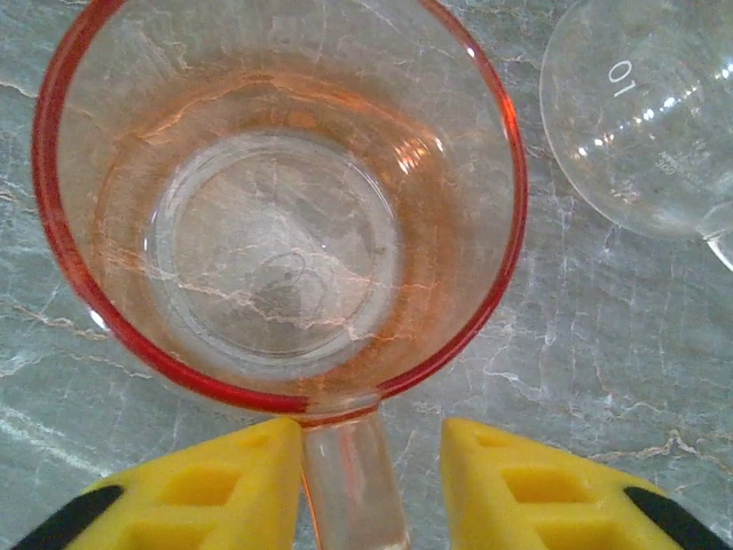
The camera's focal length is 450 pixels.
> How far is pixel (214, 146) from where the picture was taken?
5.9 inches
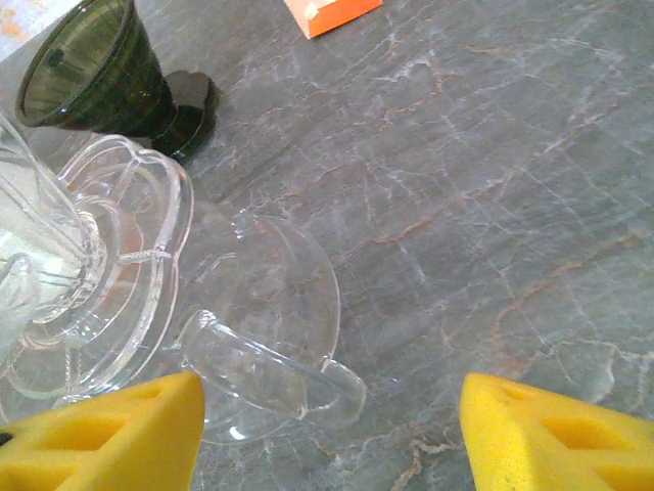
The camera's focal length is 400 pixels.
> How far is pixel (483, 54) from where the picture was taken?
8.0 inches
